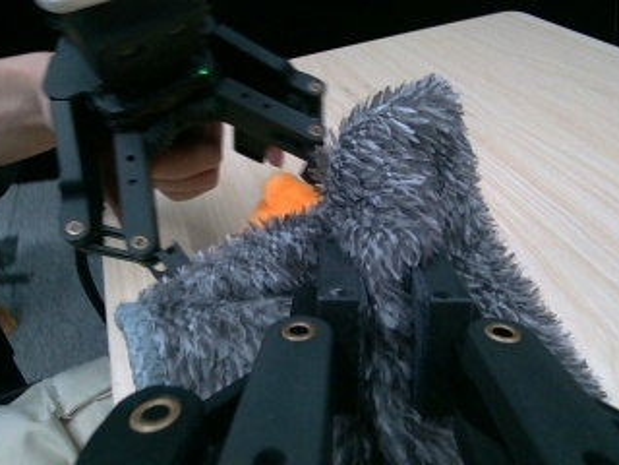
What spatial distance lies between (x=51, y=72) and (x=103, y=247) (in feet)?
0.233

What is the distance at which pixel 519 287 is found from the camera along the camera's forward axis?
9.4 centimetres

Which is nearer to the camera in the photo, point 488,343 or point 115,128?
point 488,343

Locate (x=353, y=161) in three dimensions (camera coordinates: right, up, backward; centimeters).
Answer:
(0.9, 1.5, -9.0)

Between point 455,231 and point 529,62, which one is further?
point 529,62

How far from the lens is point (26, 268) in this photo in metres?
1.336

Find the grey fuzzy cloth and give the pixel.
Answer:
(389, 233)

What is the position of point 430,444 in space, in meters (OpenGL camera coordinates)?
(0.024, -0.042, -0.081)

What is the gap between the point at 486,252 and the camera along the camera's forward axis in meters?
0.094

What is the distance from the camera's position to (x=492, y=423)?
60 millimetres

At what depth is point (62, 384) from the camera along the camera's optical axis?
348 millimetres

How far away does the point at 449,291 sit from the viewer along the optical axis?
7.4cm

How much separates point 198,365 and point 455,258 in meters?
0.059

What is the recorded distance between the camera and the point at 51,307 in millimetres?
1211

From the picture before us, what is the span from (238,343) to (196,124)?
126 millimetres

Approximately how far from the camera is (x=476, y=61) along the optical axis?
49.3 centimetres

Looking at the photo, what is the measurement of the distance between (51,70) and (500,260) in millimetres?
175

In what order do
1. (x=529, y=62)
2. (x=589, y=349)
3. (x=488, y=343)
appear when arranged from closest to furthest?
(x=488, y=343) → (x=589, y=349) → (x=529, y=62)
